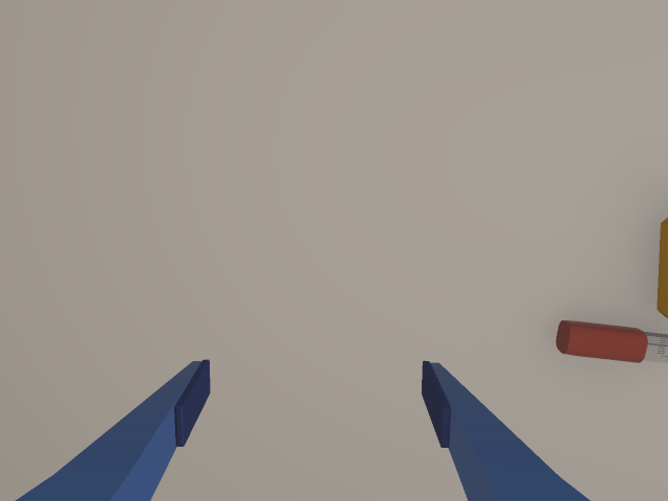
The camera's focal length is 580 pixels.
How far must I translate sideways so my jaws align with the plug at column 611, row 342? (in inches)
Looks like 5.0 in to the right.
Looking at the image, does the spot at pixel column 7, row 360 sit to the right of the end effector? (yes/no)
no
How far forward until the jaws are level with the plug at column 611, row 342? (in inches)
Around 3.3 in to go.
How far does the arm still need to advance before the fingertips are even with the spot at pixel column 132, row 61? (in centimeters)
That'd be 9.9 cm.
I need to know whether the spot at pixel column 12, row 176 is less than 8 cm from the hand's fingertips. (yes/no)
no
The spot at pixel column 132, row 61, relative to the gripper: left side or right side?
Confirmed: left.
